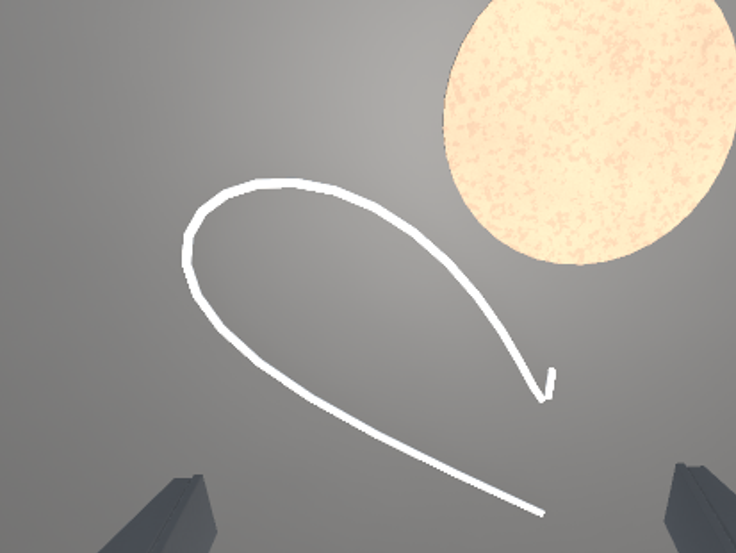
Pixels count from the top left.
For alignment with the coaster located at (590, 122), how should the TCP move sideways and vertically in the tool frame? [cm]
5.4 centimetres to the right, 5.3 centimetres up
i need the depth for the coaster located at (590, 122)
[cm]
19.9 centimetres
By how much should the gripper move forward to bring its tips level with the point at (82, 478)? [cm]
11.5 centimetres
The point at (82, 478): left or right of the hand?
Left
